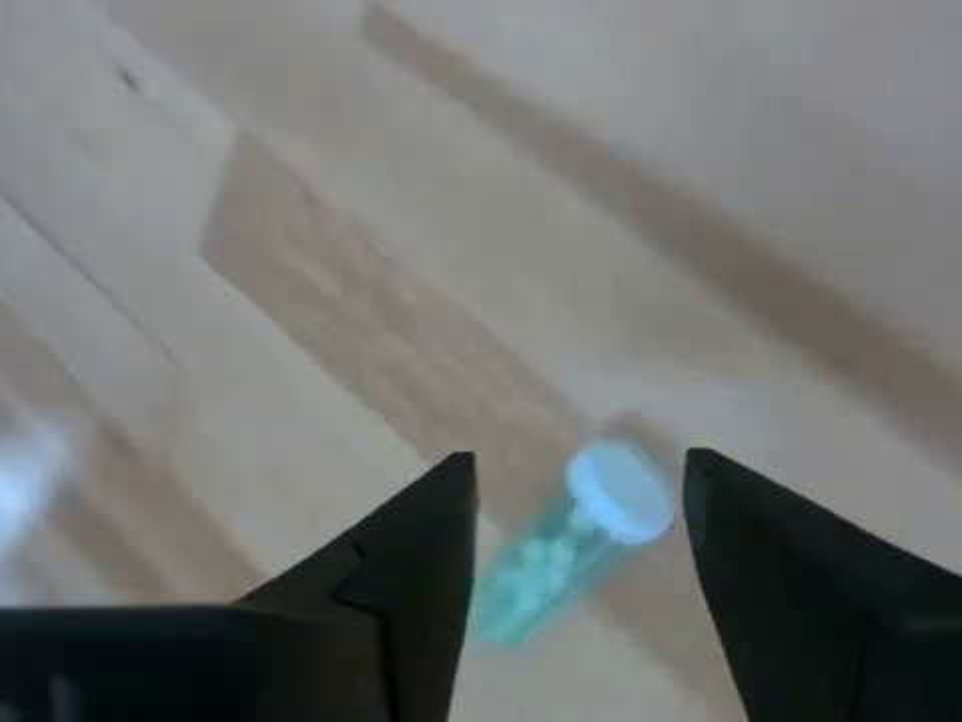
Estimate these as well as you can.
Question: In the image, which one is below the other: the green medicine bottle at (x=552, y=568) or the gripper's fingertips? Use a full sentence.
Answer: In the image, the green medicine bottle at (x=552, y=568) is below the gripper's fingertips.

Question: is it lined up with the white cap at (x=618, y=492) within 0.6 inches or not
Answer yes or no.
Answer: No

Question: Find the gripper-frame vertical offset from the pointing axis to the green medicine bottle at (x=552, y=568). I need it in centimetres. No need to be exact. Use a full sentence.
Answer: The TCP, moving up or down in gripper coordinates to center on the green medicine bottle at (x=552, y=568), needs to go 6 centimetres down.

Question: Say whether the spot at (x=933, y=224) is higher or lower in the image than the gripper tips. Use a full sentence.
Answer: In the image, the spot at (x=933, y=224) appears higher than the gripper tips.

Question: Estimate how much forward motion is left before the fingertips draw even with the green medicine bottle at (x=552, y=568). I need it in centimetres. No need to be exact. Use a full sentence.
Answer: In the pointing direction, the distance still to close between the jaws and the green medicine bottle at (x=552, y=568) is 5 centimetres.

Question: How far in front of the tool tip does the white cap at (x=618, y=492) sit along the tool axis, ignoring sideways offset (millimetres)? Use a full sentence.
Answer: The forward distance from the fingertips along the approach axis to the white cap at (x=618, y=492) is 36 millimetres.

